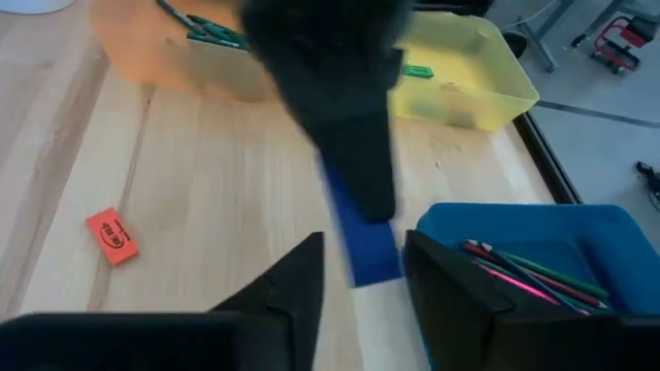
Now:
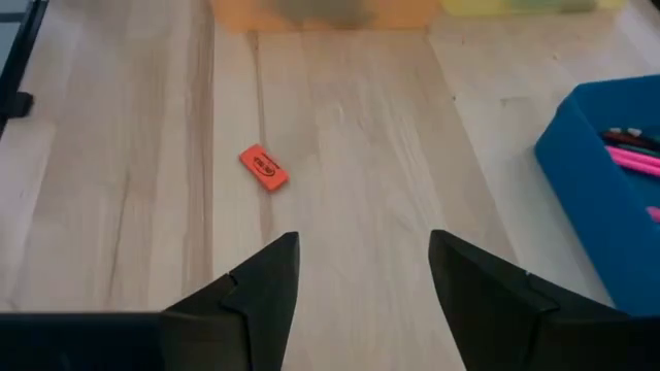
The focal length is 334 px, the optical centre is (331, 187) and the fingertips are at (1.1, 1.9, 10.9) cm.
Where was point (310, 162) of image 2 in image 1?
[171, 236]
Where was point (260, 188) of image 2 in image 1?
[101, 260]
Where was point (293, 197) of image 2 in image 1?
[138, 275]
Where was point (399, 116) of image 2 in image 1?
[280, 197]
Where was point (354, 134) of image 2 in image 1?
[227, 210]
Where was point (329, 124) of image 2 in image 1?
[205, 195]
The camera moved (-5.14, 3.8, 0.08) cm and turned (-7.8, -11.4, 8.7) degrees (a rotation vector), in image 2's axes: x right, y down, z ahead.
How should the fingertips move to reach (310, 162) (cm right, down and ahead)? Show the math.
Same point in image 1: (171, 236)
Lens distortion: small
Corrected for the turn = (171, 236) rotated by (7.8, 11.4, -8.7) degrees = (253, 205)
Parallax in x = 253 - 310 = -57 px
Pixels from centre = 253 - 331 = -78 px
Depth = (focal length * move right - pixels from centre * move ahead) / parallax = (334 * (-5.14) - (-78) * 0.08) / (-57) = (-1716.76 - (-6.24)) / (-57) = -1710.52 / (-57) = 30.0 cm
Right of the camera = (x - centre x) * depth / focal length = (310 - 331) * 30.0 / 334 = -1.9 cm
Down from the camera = (y - centre y) * depth / focal length = (162 - 187) * 30.0 / 334 = -2.2 cm
From the fingertips = (right, down, depth) - fingertips = (-1.9, -2.2, 30.0) - (1.1, 1.9, 10.9) = (-3.0, -4.1, 19.1) cm
Between the fingers? no
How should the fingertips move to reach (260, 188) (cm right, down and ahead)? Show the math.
Same point in image 1: (101, 260)
Lens distortion: small
Corrected for the turn = (101, 260) rotated by (7.8, 11.4, -8.7) degrees = (200, 233)
Parallax in x = 200 - 260 = -60 px
Pixels from centre = 200 - 331 = -131 px
Depth = (focal length * move right - pixels from centre * move ahead) / parallax = (334 * (-5.14) - (-131) * 0.08) / (-60) = (-1716.76 - (-10.48)) / (-60) = -1706.28 / (-60) = 28.4 cm
Right of the camera = (x - centre x) * depth / focal length = (260 - 331) * 28.4 / 334 = -6.0 cm
Down from the camera = (y - centre y) * depth / focal length = (188 - 187) * 28.4 / 334 = 0.1 cm
From the fingertips = (right, down, depth) - fingertips = (-6.0, 0.1, 28.4) - (1.1, 1.9, 10.9) = (-7.1, -1.8, 17.5) cm
Between the fingers? no
